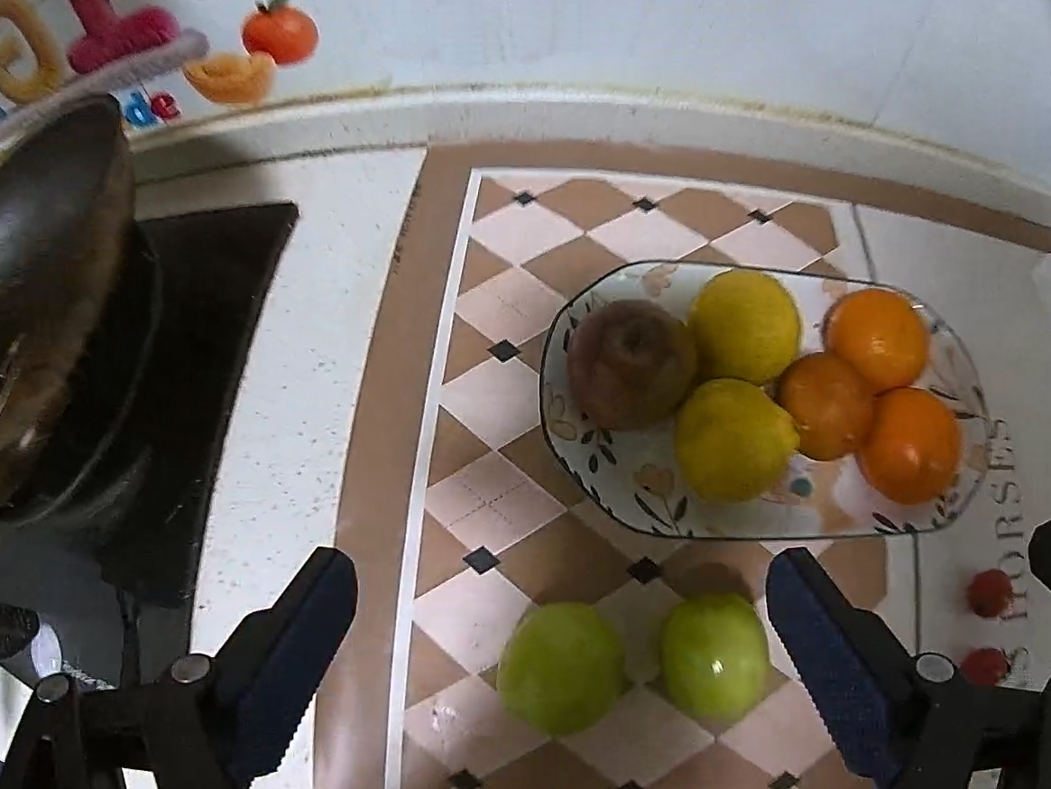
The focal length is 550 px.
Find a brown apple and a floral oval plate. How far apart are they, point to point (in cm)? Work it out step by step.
Brown apple: pixel (629, 363), depth ≈ 24.0 cm
Floral oval plate: pixel (744, 519), depth ≈ 25.8 cm
Offset across the image ≈ 9.7 cm
Depth offset = 25.8 - 24.0 = 1.8 cm
Straight-line distance = sqrt(offset across the image^2 + depth offset^2) = sqrt(9.7^2 + 1.8^2) = 9.9 cm
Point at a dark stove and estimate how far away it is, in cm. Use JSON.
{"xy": [193, 361], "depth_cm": 30.8}
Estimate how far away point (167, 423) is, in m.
0.290
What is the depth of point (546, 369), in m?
0.278
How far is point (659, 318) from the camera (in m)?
0.248
